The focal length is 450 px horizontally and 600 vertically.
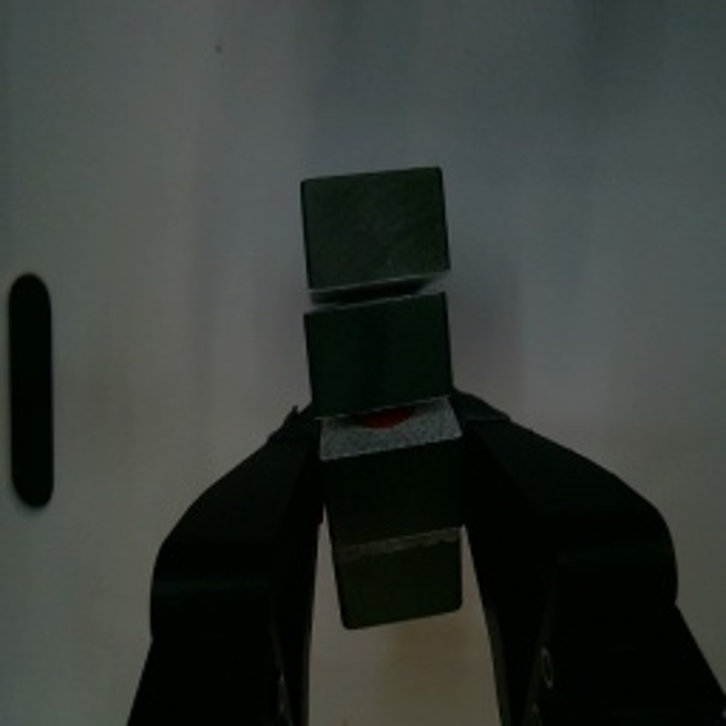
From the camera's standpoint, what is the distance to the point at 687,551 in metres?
0.163

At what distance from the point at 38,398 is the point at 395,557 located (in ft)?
0.565

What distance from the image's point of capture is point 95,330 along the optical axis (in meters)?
0.185

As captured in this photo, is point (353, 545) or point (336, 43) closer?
point (353, 545)

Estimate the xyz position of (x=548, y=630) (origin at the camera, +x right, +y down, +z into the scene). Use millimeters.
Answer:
(32, 35, 77)

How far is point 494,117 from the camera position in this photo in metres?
0.165

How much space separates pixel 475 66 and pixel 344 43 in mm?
50

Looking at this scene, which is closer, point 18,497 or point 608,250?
point 608,250

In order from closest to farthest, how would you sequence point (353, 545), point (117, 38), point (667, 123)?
1. point (353, 545)
2. point (667, 123)
3. point (117, 38)

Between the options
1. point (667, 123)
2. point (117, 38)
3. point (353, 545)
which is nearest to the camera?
point (353, 545)

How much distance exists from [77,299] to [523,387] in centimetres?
18.4

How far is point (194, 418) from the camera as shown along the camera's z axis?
0.182m

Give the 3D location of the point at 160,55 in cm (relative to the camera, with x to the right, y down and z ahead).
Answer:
(-8.3, -9.4, 17.8)

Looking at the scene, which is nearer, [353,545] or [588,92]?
[353,545]

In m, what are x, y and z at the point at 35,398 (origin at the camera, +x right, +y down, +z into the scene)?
(-0.142, 0.011, 0.189)

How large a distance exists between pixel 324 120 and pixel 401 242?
91mm

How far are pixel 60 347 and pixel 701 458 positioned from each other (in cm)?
25.6

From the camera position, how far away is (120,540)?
0.616 ft

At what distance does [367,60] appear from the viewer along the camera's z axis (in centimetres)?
16.9

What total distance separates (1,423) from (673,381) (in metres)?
0.273

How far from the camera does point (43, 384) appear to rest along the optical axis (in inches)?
7.42

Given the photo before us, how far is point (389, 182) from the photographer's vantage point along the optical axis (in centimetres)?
10.0

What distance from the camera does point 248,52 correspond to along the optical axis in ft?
0.571
